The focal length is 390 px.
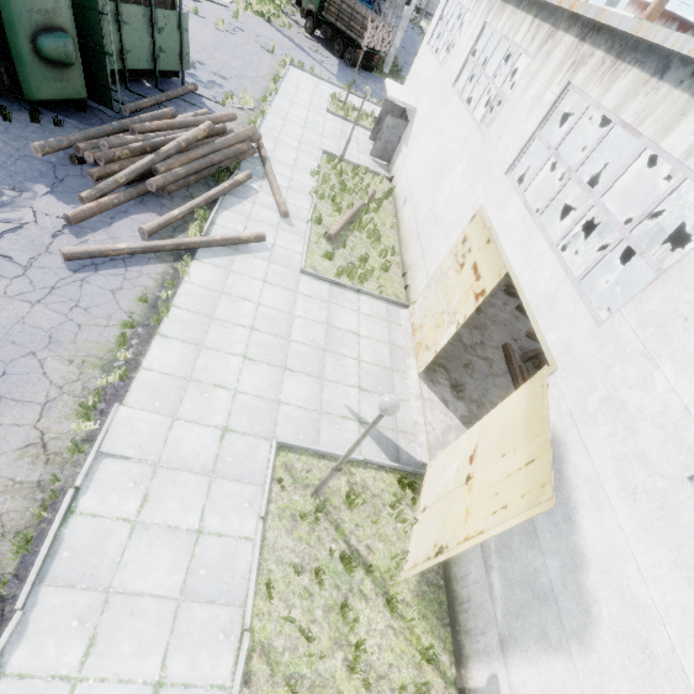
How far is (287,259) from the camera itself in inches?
496

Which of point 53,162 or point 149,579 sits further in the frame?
point 53,162

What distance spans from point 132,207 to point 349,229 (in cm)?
748

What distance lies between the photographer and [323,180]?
16.9m

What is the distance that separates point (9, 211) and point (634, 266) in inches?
1096

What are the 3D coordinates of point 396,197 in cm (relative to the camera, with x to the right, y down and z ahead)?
(226, -687, 1846)

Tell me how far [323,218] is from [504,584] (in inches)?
508

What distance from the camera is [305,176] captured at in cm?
1690

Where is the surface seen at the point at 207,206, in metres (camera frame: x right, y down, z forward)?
(-4.52, -4.54, 12.80)

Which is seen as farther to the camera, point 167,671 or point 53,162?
point 53,162

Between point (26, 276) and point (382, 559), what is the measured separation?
958cm

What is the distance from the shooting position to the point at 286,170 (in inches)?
654

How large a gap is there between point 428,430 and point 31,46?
50.1 ft

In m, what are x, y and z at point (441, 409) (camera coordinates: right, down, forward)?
(2.56, 1.71, 10.69)

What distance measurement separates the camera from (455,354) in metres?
12.6

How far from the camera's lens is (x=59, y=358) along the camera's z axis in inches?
300

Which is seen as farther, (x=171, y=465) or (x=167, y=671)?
(x=171, y=465)

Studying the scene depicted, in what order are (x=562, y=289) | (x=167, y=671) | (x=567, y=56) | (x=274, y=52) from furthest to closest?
(x=274, y=52)
(x=567, y=56)
(x=562, y=289)
(x=167, y=671)

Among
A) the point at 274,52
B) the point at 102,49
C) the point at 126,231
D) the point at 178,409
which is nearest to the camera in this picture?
the point at 178,409

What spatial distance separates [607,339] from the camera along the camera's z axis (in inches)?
232

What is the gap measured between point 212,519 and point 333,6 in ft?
131

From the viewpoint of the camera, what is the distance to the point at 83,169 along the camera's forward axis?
38.1 ft

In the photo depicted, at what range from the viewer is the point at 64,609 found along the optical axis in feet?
17.4
